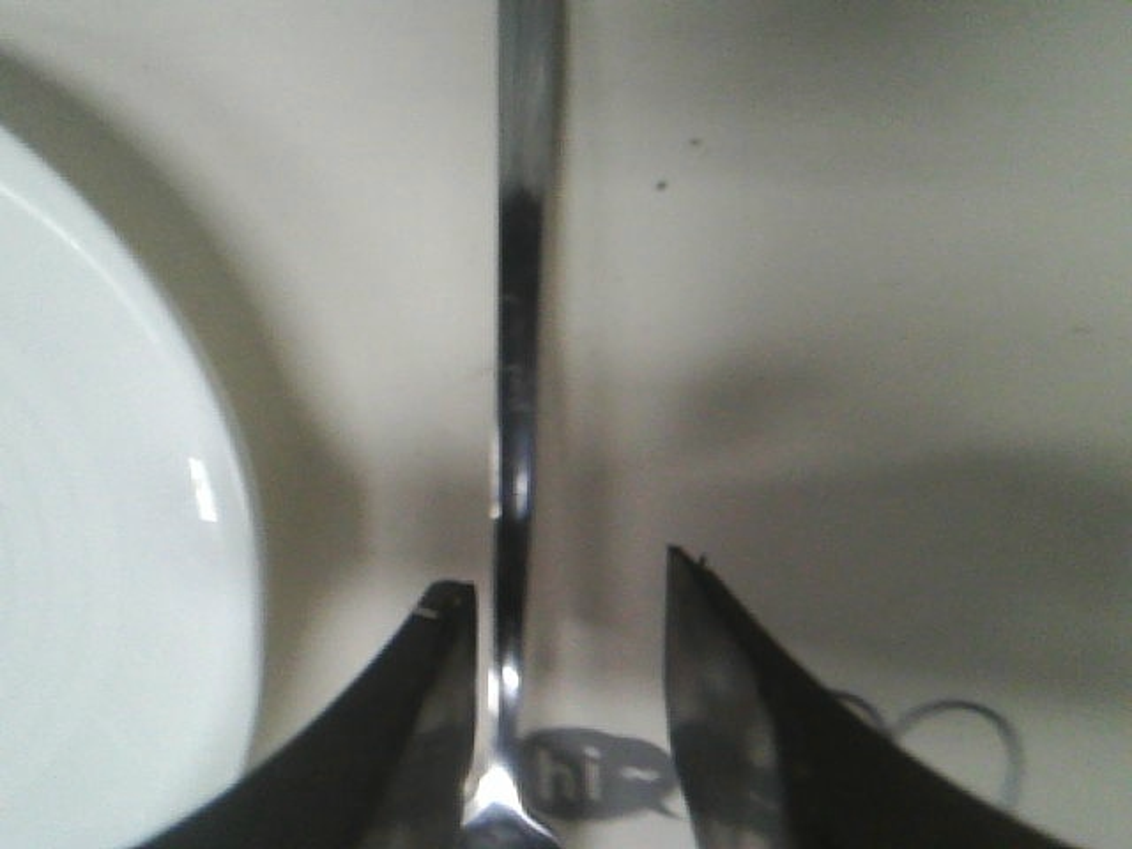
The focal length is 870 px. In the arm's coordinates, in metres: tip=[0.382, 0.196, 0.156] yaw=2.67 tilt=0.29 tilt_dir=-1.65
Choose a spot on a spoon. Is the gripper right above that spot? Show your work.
Spoon: at (497, 821)
Spot straight below the gripper: (604, 568)
Gap right in the picture ≈ -0.021 m
Gap up in the picture ≈ -0.048 m
Picture right, in the arm's axes = (cos(yaw), sin(yaw)) = (cos(2.67), sin(2.67)) = (-0.891, 0.454)
Picture up, in the arm's axes = (-sin(yaw), cos(yaw)) = (-0.454, -0.891)
Move = gap right × picture right + gap up × picture up = -0.021 × (-0.891, 0.454) + (-0.048) × (-0.454, -0.891) = (0.041, 0.033) m
Goal = tip + move = (0.382, 0.196) + (0.041, 0.033) = (0.423, 0.229) m
Distance to move = √(0.041² + 0.033²) = 0.053 m
Lined up (within 0.02 m)? 0.053 ≥ 0.02, so no
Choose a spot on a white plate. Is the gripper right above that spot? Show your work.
White plate: at (128, 529)
Spot straight below the gripper: (604, 568)
Gap right in the picture ≈ -0.084 m
Gap up in the picture ≈ 0.009 m
Picture right, in the arm's axes = (cos(yaw), sin(yaw)) = (cos(2.67), sin(2.67)) = (-0.891, 0.454)
Picture up, in the arm's axes = (-sin(yaw), cos(yaw)) = (-0.454, -0.891)
Move = gap right × picture right + gap up × picture up = -0.084 × (-0.891, 0.454) + 0.009 × (-0.454, -0.891) = (0.071, -0.046) m
Goal = tip + move = (0.382, 0.196) + (0.071, -0.046) = (0.453, 0.150) m
Distance to move = √(0.071² + (-0.046)²) = 0.085 m
Lined up (within 0.02 m)? 0.085 ≥ 0.02, so no
